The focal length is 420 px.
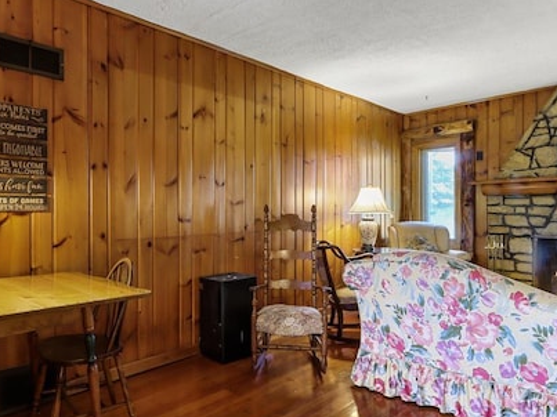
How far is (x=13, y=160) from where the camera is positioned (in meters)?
2.32

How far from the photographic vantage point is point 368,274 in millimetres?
2729

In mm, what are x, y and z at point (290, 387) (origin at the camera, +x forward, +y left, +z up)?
(2783, -73, -1179)

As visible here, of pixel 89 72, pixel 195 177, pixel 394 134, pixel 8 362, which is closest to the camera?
pixel 8 362

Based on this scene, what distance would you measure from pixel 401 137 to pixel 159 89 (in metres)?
4.07

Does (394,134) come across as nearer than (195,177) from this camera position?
No

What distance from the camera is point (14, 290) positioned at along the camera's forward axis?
190 cm

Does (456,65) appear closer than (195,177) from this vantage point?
No

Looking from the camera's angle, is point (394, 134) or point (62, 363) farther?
point (394, 134)

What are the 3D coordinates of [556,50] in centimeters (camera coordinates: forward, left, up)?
(405, -237, 136)

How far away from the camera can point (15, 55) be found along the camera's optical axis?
236cm

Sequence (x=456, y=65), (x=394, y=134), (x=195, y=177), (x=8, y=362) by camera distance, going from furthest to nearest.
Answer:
(x=394, y=134) → (x=456, y=65) → (x=195, y=177) → (x=8, y=362)

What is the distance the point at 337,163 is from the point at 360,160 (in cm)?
50

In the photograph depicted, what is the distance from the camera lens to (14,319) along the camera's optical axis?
1521 millimetres

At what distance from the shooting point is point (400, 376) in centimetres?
266

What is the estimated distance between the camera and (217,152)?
141 inches

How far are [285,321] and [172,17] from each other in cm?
231

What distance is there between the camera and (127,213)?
9.51 ft

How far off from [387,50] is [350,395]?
2.82 metres

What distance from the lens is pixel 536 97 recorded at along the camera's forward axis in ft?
17.4

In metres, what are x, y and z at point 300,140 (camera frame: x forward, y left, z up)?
(4.50, -0.21, 0.71)

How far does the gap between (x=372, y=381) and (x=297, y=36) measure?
2598 millimetres

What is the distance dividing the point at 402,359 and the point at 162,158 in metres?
2.14
